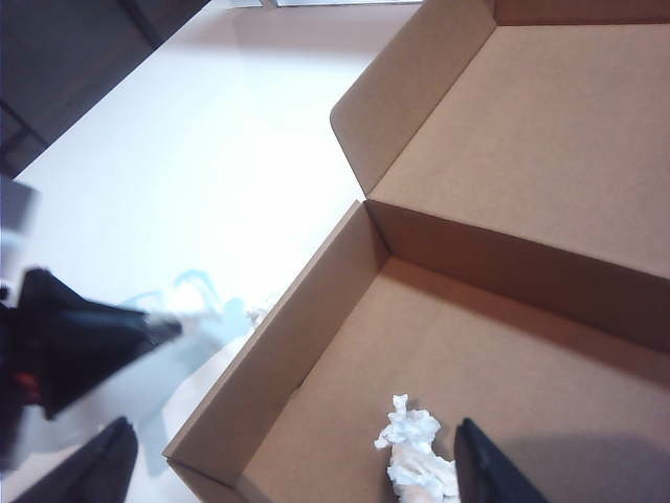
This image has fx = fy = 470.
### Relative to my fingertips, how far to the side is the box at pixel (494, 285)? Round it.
I'd say 0.10 metres to the right.

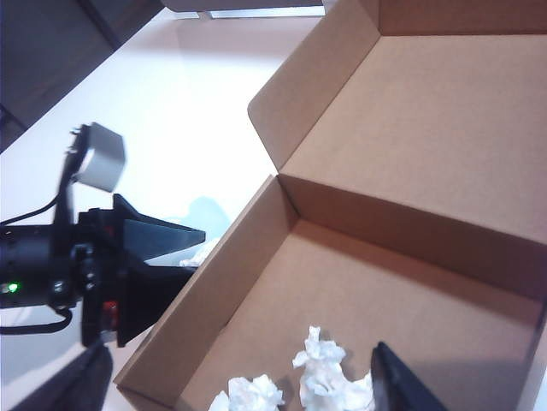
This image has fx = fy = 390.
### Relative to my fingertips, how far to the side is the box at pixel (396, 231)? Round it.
I'd say 0.09 metres to the right.

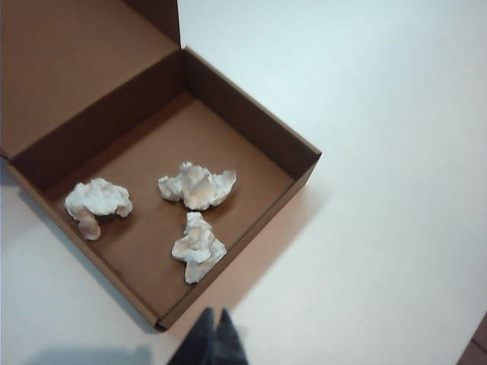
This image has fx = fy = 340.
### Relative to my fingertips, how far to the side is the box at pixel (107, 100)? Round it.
I'd say 0.13 metres to the left.

